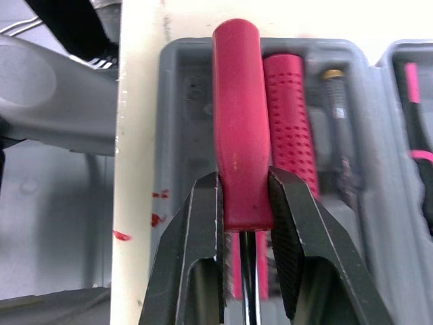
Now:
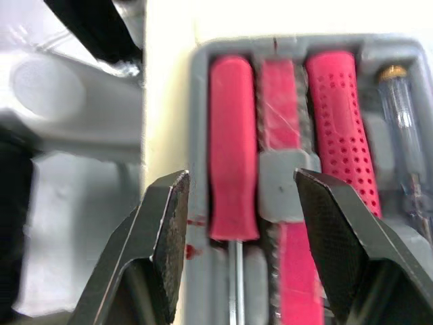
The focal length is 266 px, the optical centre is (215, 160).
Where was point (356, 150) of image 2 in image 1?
[299, 137]
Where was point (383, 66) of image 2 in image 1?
[325, 67]
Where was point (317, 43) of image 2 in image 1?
[271, 46]
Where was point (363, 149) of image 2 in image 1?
[306, 136]
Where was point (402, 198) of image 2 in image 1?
[336, 177]
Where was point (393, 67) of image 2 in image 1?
[333, 69]
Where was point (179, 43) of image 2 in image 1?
[151, 39]
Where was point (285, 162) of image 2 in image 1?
hidden
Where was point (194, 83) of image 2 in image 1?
[164, 75]
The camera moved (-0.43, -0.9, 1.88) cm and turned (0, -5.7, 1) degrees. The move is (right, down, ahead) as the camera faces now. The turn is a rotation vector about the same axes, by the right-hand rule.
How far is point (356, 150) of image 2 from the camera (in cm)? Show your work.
In image 1: (299, 137)
Lens distortion: small
Corrected for the turn = (299, 137) rotated by (0, 5.7, -1) degrees = (329, 134)
Shift in x = 329 − 356 = -27 px
Pixels from centre = 329 − 215 = 114 px
Depth = (focal length × move right − pixels from centre × move ahead) / shift = (266 × (-0.43) − 114 × 1.88) / (-27) = (-114.38 − 214.32) / (-27) = -328.7 / (-27) = 12.2 cm
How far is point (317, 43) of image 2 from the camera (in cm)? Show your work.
In image 1: (271, 46)
Lens distortion: small
Corrected for the turn = (271, 46) rotated by (0, 5.7, -1) degrees = (297, 42)
Shift in x = 297 − 317 = -20 px
Pixels from centre = 297 − 215 = 82 px
Depth = (focal length × move right − pixels from centre × move ahead) / shift = (266 × (-0.43) − 82 × 1.88) / (-20) = (-114.38 − 154.16) / (-20) = -268.54 / (-20) = 13.4 cm
